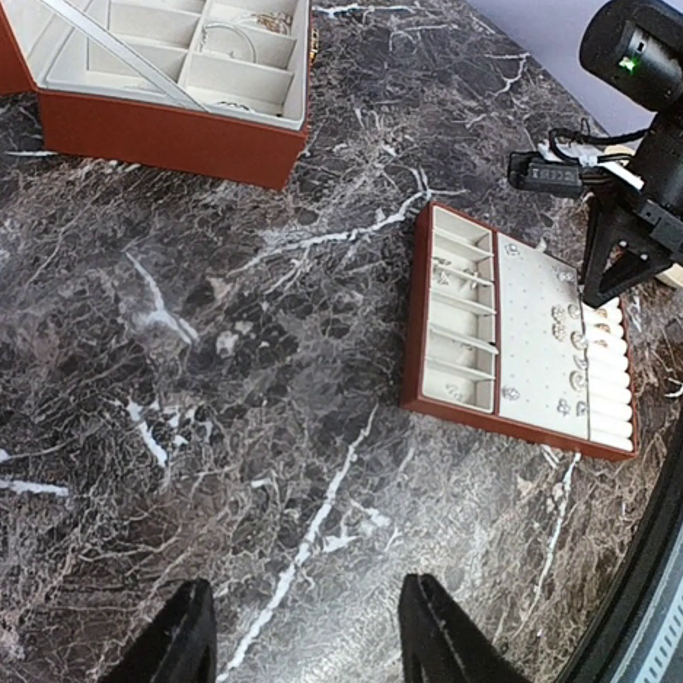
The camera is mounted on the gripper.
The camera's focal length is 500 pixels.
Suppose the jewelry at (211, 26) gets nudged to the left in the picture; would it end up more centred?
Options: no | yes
no
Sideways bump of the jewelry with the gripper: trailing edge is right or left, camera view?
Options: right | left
right
